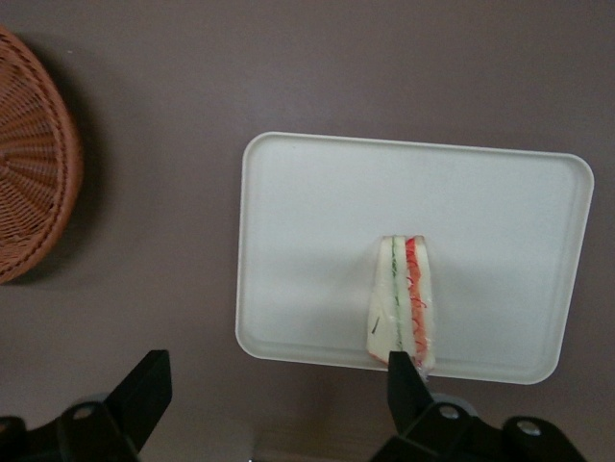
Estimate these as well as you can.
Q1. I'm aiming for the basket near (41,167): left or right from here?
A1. left

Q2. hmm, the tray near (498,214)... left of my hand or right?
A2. right

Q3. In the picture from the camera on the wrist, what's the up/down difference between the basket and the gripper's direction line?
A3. up by 8.5 cm

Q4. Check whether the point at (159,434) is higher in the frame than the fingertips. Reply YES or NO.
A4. NO

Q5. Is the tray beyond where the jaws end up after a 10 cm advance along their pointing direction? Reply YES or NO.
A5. YES

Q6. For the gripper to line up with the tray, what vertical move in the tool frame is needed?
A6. up by 3.4 cm

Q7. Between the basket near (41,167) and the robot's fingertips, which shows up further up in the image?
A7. the basket near (41,167)

